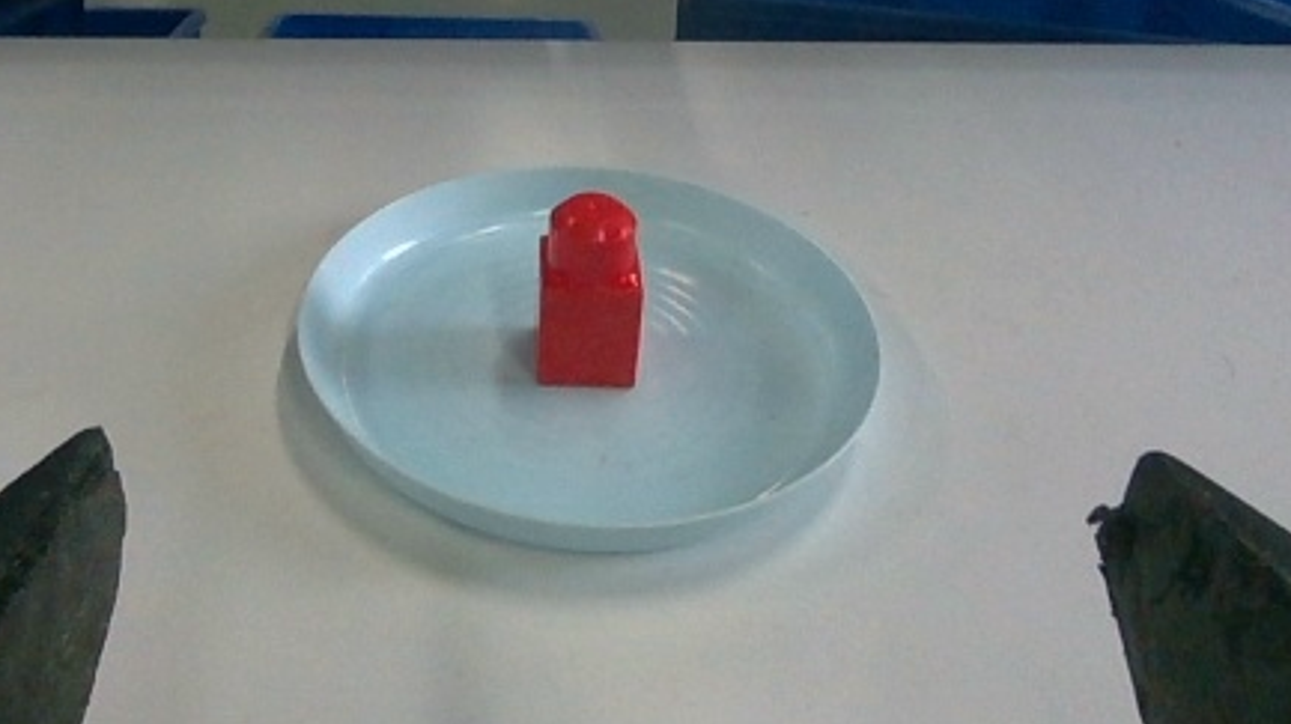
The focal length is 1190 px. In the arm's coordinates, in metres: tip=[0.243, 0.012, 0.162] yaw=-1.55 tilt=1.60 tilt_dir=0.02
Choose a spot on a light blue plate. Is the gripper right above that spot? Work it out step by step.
Light blue plate: pixel (430, 394)
Where the gripper would land: below the image
Error right in the image ≈ -0.032 m
Error up in the image ≈ 0.217 m
Image right, in the arm's axes = (cos(yaw), sin(yaw)) = (cos(-1.55), sin(-1.55)) = (0.021, -1.000)
Image up, in the arm's axes = (-sin(yaw), cos(yaw)) = (1.000, 0.021)
Move = error right × image right + error up × image up = -0.032 × (0.021, -1.000) + 0.217 × (1.000, 0.021) = (0.216, 0.037) m
Target = tip + move = (0.243, 0.012) + (0.216, 0.037) = (0.459, 0.049) m
Distance to move = √(0.216² + 0.037²) = 0.219 m
Lined up (within 0.02 m)? 0.219 ≥ 0.02, so no
